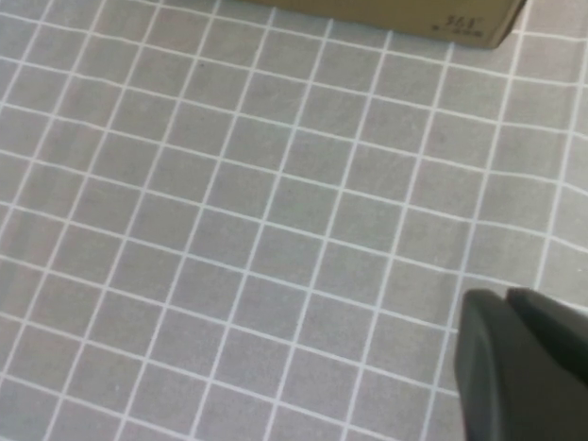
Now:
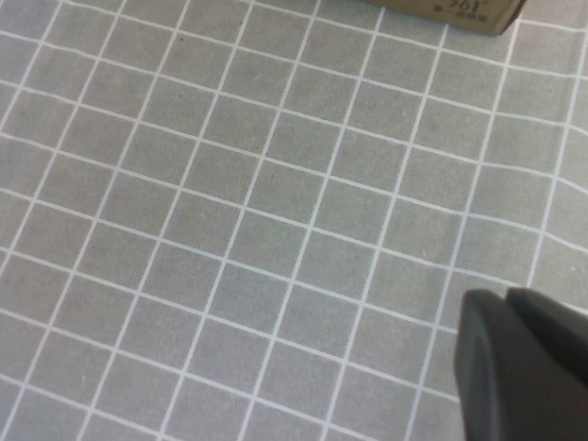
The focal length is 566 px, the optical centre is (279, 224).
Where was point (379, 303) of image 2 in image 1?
[394, 309]
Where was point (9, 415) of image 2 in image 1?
[50, 422]
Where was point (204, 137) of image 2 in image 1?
[224, 156]
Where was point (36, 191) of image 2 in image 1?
[69, 213]
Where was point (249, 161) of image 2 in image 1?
[267, 177]
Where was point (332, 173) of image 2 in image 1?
[346, 186]
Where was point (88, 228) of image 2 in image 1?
[118, 246]
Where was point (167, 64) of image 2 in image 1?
[189, 89]
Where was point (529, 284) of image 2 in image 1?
[536, 286]
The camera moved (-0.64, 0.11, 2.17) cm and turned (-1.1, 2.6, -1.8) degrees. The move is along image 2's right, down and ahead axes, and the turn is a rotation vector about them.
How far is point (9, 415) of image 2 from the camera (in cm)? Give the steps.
Same point in image 1: (50, 422)
Lens distortion: small
With the camera's turn undone = (50, 422) rotated by (1.1, -2.6, 1.8) degrees = (15, 406)
Disparity in y = 406 − 415 = -9 px, too small to triangulate
Depth ≈ 36.8 cm
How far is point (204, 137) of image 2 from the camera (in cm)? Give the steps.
Same point in image 1: (224, 156)
Lens distortion: small
With the camera's turn undone = (224, 156) rotated by (1.1, -2.6, 1.8) degrees = (200, 142)
Disparity in y = 142 − 137 = 5 px, too small to triangulate
Depth ≈ 41.2 cm
